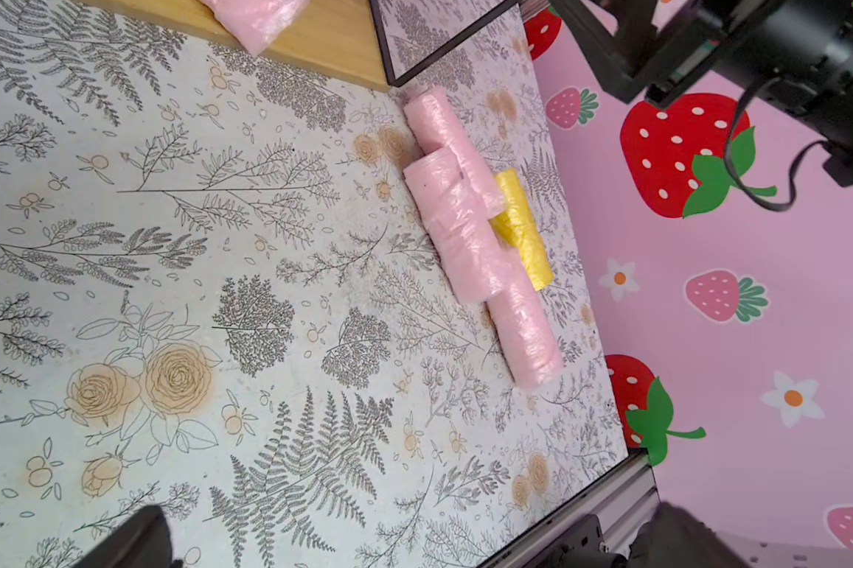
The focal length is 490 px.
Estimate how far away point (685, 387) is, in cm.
68.8
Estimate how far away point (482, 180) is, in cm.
49.0
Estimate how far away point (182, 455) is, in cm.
27.7
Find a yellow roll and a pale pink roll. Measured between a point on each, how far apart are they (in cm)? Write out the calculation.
Yellow roll: pixel (513, 224), depth ≈ 54.0 cm
Pale pink roll: pixel (434, 123), depth ≈ 48.6 cm
Offset in the image plane ≈ 12.7 cm
Depth offset = 54.0 - 48.6 = 5.4 cm
Distance = √(offset in the image plane² + depth offset²) = √(12.7² + 5.4²) = 13.8 cm
